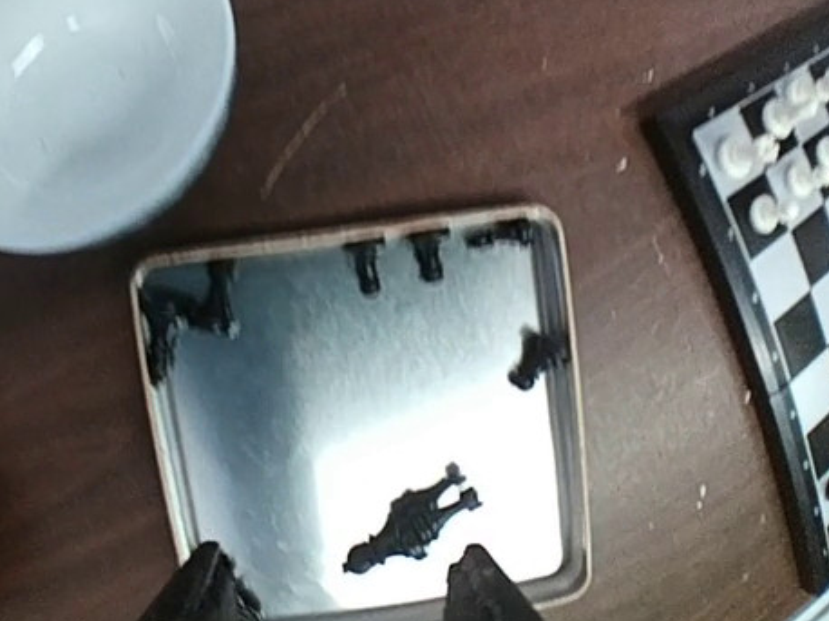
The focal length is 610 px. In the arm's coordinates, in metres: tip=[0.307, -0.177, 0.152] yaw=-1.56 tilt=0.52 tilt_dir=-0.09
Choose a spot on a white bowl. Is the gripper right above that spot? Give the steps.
White bowl: pixel (67, 66)
Where the gripper would land: (320, 423)
Gap right in the picture: about -0.101 m
Gap up in the picture: about 0.137 m
Picture right, in the arm's axes = (cos(yaw), sin(yaw)) = (cos(-1.56), sin(-1.56)) = (0.011, -1.000)
Picture up, in the arm's axes = (-sin(yaw), cos(yaw)) = (1.000, 0.011)
Move = gap right * picture right + gap up * picture up = -0.101 * (0.011, -1.000) + 0.137 * (1.000, 0.011) = (0.136, 0.103) m
Goal = tip + move = (0.307, -0.177) + (0.136, 0.103) = (0.443, -0.074) m
Distance to move = sqrt(0.136^2 + 0.103^2) = 0.171 m
Lined up (within 0.02 m)? 0.171 >= 0.02, so no
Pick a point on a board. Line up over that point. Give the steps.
Board: pixel (775, 147)
Where the gripper would land: (320, 423)
Gap right in the picture: about 0.212 m
Gap up in the picture: about 0.118 m
Picture right, in the arm's axes = (cos(yaw), sin(yaw)) = (cos(-1.56), sin(-1.56)) = (0.011, -1.000)
Picture up, in the arm's axes = (-sin(yaw), cos(yaw)) = (1.000, 0.011)
Move = gap right * picture right + gap up * picture up = 0.212 * (0.011, -1.000) + 0.118 * (1.000, 0.011) = (0.120, -0.211) m
Goal = tip + move = (0.307, -0.177) + (0.120, -0.211) = (0.427, -0.388) m
Distance to move = sqrt(0.120^2 + (-0.211)^2) = 0.243 m
Already lined up (within 0.02 m)? 0.243 >= 0.02, so no
